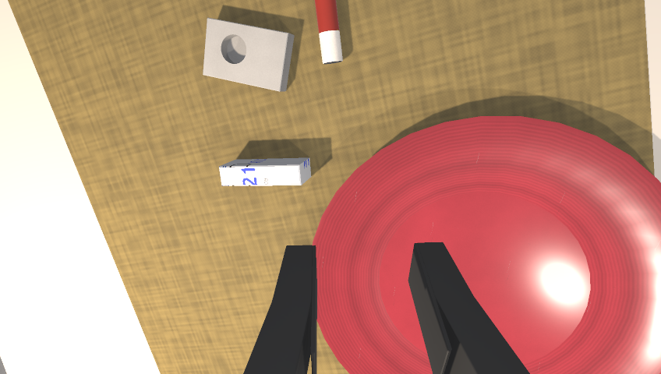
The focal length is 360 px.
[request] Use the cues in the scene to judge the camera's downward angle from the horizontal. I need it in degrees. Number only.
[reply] 70
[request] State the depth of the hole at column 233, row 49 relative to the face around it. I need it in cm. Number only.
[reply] 0.9
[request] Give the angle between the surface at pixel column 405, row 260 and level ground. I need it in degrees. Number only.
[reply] 0
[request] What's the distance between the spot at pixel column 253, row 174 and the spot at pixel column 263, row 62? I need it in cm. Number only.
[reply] 8.0
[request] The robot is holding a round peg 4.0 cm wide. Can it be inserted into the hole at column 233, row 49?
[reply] No
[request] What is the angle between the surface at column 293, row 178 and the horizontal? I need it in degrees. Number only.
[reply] 0
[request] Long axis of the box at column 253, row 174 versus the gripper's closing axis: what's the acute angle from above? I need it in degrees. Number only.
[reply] 3
